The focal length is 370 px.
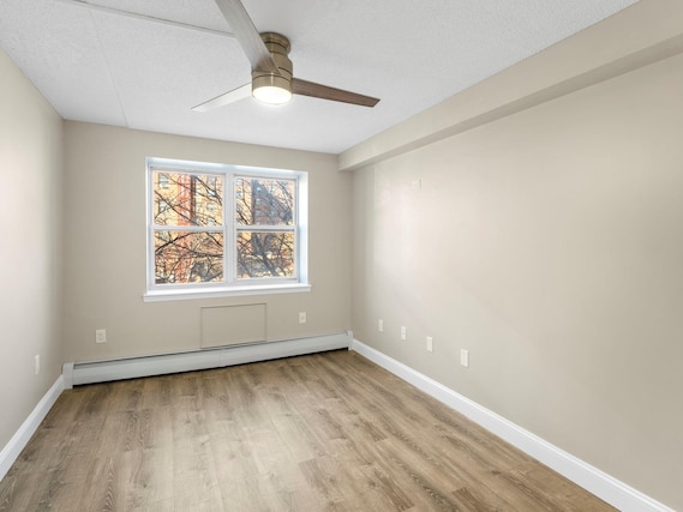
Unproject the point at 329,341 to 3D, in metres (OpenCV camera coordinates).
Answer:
(-0.14, 1.01, 4.36)

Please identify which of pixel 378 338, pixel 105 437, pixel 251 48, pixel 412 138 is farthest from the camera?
pixel 378 338

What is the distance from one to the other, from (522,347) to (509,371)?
204mm

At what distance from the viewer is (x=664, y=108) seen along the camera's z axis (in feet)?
5.31

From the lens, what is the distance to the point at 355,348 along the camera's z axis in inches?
171

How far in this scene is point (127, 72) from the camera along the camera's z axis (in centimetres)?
231

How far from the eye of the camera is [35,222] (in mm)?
2657

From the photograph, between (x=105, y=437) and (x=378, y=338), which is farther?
(x=378, y=338)

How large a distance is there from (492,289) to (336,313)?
225 cm

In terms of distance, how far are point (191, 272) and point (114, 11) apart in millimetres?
2671

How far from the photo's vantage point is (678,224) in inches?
62.2

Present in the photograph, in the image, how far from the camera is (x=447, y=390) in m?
2.93

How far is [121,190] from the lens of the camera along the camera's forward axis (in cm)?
349

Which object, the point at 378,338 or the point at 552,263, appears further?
the point at 378,338

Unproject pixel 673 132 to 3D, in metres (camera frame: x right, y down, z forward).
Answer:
(1.49, -0.56, 1.59)

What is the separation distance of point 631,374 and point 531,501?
81cm

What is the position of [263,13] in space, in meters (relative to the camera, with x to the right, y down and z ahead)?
(-0.35, -1.10, 1.68)

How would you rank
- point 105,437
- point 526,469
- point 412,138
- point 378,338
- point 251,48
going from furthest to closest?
point 378,338 → point 412,138 → point 105,437 → point 526,469 → point 251,48

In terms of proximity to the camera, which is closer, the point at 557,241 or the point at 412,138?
the point at 557,241

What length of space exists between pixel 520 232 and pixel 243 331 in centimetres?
291

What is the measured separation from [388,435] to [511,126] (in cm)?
222

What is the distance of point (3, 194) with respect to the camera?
2130 millimetres

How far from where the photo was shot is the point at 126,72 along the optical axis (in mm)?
2313
